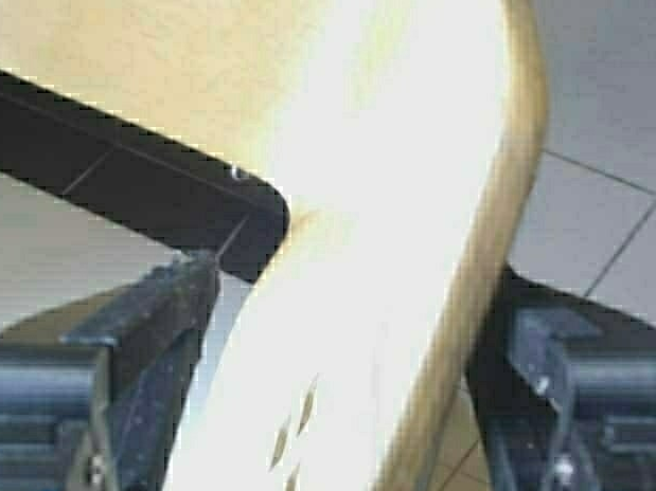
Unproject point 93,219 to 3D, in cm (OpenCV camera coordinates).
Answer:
(-35.7, -4.0, 106.2)

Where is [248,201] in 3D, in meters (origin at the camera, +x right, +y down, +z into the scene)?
(-0.130, -0.073, 1.135)

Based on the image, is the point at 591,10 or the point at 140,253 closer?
the point at 591,10

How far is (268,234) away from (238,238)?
53 mm

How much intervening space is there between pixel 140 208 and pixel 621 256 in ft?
2.437

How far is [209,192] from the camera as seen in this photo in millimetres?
1147

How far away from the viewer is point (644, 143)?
861 mm

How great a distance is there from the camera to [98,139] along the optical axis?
1.143 m

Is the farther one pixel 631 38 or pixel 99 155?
pixel 99 155

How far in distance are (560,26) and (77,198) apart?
2.447ft

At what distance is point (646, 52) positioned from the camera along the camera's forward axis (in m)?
0.786

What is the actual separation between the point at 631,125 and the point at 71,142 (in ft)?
2.806

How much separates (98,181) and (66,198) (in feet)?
0.207

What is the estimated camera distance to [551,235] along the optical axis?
1.005 meters

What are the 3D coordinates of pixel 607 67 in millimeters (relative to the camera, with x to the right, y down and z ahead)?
(338, -217, 813)

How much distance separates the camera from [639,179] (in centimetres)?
89.7

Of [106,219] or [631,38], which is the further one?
[106,219]

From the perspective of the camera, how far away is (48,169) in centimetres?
110.7

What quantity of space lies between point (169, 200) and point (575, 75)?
0.663m

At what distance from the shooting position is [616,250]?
983 mm

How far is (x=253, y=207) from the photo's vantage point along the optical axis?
1.143 metres
